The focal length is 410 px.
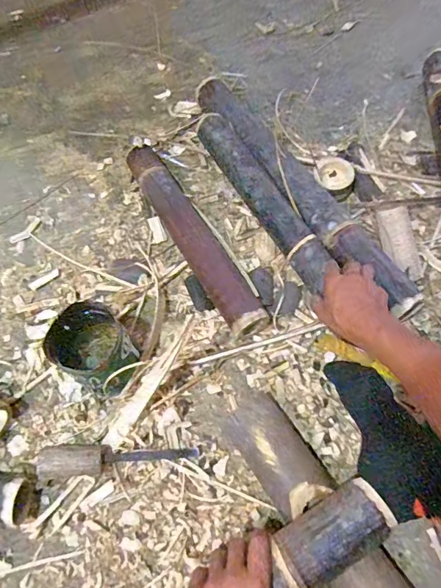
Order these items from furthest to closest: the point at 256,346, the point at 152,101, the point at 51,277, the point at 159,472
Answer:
the point at 152,101 > the point at 51,277 > the point at 256,346 > the point at 159,472

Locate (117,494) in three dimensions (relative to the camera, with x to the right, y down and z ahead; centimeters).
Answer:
(-13.9, 27.1, 56.1)

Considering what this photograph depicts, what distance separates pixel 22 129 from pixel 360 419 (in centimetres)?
81.2

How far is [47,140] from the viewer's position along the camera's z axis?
820 mm

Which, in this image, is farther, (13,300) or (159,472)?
(13,300)

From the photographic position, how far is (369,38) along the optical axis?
0.920 meters

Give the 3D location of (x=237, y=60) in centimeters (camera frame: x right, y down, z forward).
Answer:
(3.8, -51.7, 91.8)

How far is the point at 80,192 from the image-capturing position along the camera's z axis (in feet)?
2.541

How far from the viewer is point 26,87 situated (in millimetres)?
877

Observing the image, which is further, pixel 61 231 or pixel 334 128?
pixel 334 128

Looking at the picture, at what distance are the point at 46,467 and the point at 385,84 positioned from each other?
0.932m

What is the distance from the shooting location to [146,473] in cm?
57.1

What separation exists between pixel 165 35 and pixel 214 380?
2.630ft

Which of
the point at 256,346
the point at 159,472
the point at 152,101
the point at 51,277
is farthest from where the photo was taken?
the point at 152,101

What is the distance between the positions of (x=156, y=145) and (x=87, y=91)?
205 mm

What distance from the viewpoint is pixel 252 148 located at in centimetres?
73.0

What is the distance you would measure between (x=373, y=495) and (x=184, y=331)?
33.6 cm

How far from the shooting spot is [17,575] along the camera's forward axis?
526 mm

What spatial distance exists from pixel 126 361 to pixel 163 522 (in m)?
0.218

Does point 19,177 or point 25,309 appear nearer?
point 25,309

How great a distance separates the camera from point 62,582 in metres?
0.522

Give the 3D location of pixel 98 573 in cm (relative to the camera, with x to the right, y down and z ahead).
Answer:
(-15.5, 35.5, 52.7)

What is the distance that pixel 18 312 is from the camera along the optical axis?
2.221 feet
